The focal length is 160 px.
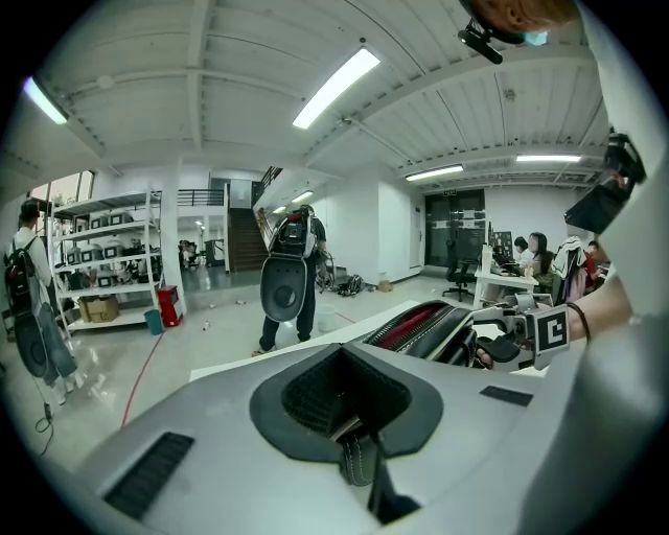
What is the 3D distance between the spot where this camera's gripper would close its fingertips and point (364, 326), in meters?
0.418

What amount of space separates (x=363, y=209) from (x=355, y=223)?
37.1 cm

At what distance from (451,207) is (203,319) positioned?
20.359 ft

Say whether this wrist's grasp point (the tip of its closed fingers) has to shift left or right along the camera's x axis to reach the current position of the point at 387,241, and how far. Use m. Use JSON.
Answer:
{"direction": "right", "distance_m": 1.083}

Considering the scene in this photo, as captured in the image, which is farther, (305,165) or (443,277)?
(443,277)

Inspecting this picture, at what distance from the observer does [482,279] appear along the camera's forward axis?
117.2 centimetres

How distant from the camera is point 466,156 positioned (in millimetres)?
2139

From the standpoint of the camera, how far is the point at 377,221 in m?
3.198

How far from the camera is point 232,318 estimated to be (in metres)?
2.042

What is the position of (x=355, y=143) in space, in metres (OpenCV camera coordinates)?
(0.314, -2.318, 2.395)

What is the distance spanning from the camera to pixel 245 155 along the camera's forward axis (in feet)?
7.269

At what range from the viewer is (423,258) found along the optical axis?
462.4 cm

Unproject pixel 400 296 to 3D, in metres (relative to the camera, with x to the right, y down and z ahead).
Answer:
(1.222, 0.496, 2.957)

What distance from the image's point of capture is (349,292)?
3022 mm

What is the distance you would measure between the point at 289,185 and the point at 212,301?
357.3 cm

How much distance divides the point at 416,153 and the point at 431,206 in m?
2.170

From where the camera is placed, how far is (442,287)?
10.559ft

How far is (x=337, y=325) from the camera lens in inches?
78.58

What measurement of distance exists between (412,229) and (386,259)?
1.446 m

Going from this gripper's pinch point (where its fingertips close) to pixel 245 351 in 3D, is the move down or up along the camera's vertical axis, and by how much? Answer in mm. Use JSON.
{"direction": "down", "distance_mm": 806}

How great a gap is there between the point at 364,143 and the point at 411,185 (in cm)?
212.2

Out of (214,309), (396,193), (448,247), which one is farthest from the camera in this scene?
(396,193)

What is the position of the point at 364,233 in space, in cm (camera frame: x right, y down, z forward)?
(58.5, -85.6, 350.6)

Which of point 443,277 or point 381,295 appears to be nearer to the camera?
point 381,295

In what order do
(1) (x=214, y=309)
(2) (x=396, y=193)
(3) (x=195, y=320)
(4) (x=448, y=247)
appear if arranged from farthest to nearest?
(2) (x=396, y=193) > (4) (x=448, y=247) > (1) (x=214, y=309) > (3) (x=195, y=320)

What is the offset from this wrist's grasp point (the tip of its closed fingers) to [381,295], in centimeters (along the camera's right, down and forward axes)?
(82.9, 42.6, 292.6)

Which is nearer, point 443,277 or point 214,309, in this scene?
point 214,309
